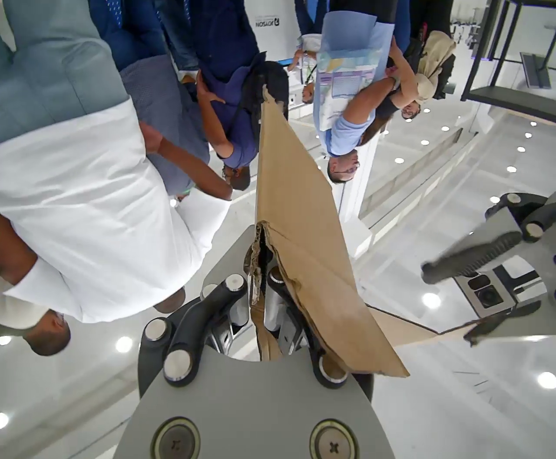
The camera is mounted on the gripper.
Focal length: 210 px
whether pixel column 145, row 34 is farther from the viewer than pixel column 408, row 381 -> no
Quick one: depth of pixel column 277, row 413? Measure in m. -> The camera is 0.052 m from pixel column 277, row 413.
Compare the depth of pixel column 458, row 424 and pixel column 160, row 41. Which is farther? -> Pixel column 458, row 424 is farther.
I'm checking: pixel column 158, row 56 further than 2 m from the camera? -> no
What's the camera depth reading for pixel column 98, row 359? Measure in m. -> I'd say 2.666 m.
